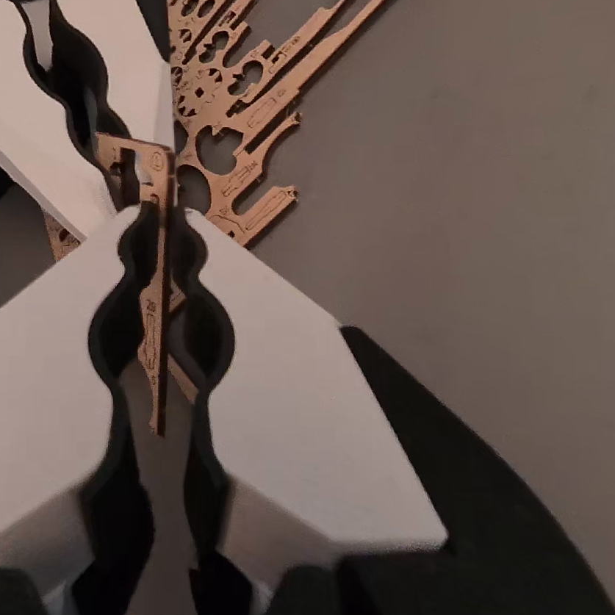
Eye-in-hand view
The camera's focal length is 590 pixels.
Operator: Tell me whether the spot at pixel (x=539, y=355) is closer to the camera than the spot at pixel (x=227, y=356).
Robot: No.
Operator: Depth reading at the spot at pixel (x=194, y=236) (cm)?
Robot: Around 11.9 cm.
Operator: i need the depth for the spot at pixel (x=81, y=186)
Give it in cm.
Robot: Around 14.7 cm.
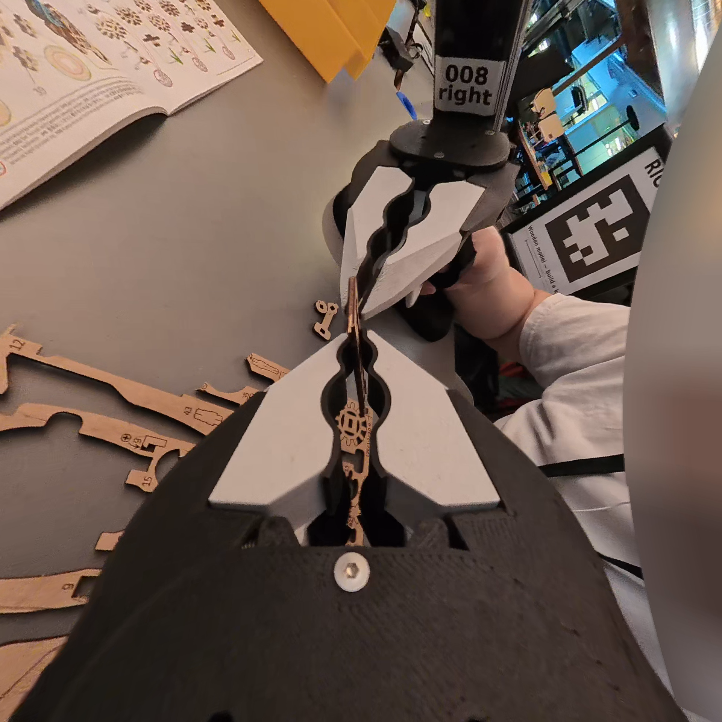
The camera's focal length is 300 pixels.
Operator: Tell me whether the spot at pixel (x=282, y=40) is closer to the camera than the spot at pixel (x=170, y=239).
Robot: No.
Operator: Depth reading at the spot at pixel (x=514, y=458) (cm)?
Robot: Around 7.4 cm.
Operator: i need the depth for the spot at pixel (x=62, y=531)
Give it in cm.
Robot: Around 10.2 cm.
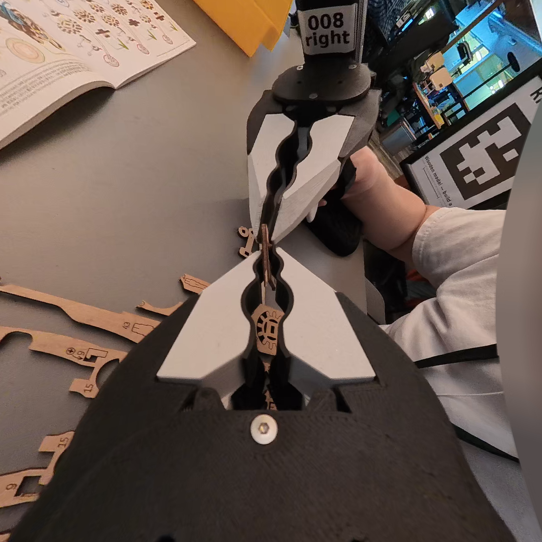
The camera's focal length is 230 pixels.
Operator: Tell me whether the spot at pixel (x=482, y=37) is closer to the camera than the spot at pixel (x=387, y=365).
Robot: No.
Operator: Depth reading at the spot at pixel (x=420, y=121) (cm)?
Robot: Around 407.7 cm.
Operator: i need the depth for the spot at pixel (x=381, y=208)
Give it in cm.
Robot: Around 32.0 cm.
